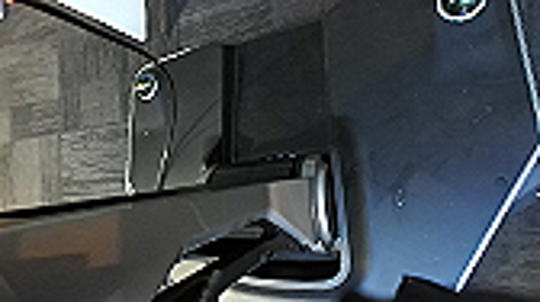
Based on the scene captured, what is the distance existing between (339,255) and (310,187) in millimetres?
137

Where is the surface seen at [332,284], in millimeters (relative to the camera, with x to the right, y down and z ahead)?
(90, 167, 358)

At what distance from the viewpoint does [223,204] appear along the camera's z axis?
0.190 meters

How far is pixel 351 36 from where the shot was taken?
0.419m

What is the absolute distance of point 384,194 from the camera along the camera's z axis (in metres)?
0.368

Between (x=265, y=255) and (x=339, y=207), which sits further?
(x=339, y=207)

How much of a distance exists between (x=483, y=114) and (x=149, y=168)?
0.536 meters

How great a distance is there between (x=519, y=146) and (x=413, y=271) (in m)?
0.189

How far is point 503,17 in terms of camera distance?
0.341 m

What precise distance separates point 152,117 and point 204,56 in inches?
6.28

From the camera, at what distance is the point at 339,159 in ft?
1.189

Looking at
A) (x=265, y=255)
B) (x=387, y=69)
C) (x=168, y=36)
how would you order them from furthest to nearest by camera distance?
(x=168, y=36) → (x=387, y=69) → (x=265, y=255)

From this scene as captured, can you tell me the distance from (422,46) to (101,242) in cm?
42.3

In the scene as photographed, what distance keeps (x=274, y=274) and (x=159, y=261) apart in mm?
298

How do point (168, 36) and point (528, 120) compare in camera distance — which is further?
point (168, 36)

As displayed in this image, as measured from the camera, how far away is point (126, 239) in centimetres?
12.4

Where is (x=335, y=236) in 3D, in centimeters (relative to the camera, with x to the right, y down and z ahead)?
(9.3, 10.5, 35.6)

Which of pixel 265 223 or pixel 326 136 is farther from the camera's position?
pixel 326 136

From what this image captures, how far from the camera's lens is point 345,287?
0.367 m

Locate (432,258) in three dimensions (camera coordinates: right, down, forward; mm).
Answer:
(205, 127, 336)

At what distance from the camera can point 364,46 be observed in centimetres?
40.8

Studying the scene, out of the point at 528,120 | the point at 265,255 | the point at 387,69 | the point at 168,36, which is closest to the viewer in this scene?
the point at 265,255

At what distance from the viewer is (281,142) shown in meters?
0.465
